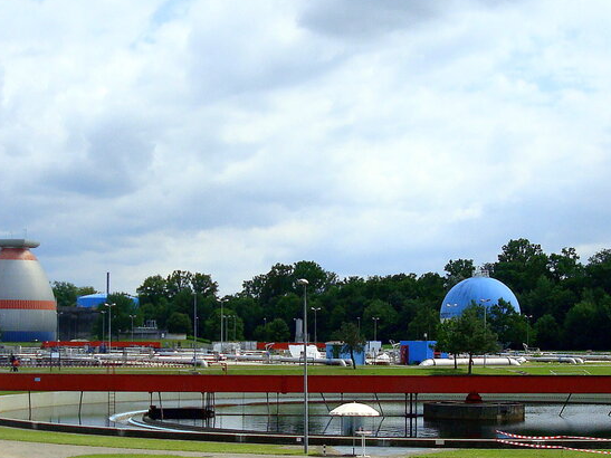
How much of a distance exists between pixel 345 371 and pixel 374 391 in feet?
85.9

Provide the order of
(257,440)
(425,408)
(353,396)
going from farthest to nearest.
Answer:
(353,396) → (425,408) → (257,440)

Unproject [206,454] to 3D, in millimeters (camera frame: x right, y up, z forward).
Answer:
(-3435, -7855, 34677)

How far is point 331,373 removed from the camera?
6348 centimetres

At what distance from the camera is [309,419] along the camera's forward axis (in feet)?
191

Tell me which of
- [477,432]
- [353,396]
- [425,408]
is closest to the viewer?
[477,432]

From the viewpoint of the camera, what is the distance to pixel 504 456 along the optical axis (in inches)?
1346

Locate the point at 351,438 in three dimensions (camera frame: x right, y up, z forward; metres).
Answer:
(1.81, -8.22, 38.64)

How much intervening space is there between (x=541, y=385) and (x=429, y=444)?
16808 mm

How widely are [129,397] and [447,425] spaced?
31568 mm

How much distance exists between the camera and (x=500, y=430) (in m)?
48.3

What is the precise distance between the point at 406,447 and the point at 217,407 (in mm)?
28791

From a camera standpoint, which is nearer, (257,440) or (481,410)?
(257,440)

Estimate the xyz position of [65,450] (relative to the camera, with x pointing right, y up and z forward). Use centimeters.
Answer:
(-828, -770, 3481)

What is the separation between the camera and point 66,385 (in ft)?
186

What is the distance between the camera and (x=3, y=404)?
61.5 metres

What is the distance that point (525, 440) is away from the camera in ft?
128

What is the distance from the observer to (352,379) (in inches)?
2108

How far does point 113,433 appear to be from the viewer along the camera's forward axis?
41514 millimetres

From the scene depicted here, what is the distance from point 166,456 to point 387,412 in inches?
1190

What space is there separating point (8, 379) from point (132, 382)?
7.87 m

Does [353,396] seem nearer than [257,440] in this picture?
No

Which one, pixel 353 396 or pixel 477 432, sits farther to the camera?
pixel 353 396
